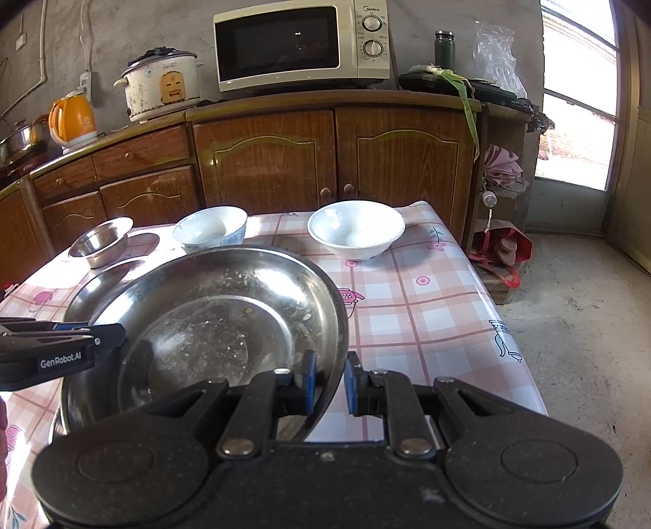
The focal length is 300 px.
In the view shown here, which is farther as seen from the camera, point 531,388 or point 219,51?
point 219,51

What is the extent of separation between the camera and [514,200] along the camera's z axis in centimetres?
118.4

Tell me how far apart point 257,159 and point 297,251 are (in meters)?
0.372

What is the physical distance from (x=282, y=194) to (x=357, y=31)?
498 mm

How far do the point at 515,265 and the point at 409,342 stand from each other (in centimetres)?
93.6

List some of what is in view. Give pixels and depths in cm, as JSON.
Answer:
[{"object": "large plate", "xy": [203, 325], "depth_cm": 20.4}]

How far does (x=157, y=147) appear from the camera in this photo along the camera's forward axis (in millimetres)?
696

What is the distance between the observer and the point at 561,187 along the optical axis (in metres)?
1.342

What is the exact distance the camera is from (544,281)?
110.9 centimetres

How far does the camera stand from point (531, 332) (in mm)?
890

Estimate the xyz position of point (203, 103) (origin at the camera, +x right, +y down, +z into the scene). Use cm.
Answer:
(-46.6, -69.4, 92.9)

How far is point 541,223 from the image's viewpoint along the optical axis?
147.4 centimetres

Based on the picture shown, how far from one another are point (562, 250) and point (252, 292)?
5.834 ft

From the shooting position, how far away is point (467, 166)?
0.712m

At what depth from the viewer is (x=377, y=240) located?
499 millimetres

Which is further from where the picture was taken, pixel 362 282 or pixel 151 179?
pixel 151 179

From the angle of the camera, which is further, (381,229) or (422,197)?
(422,197)

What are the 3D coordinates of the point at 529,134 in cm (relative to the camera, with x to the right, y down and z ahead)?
(93.1, -69.3, 102.9)
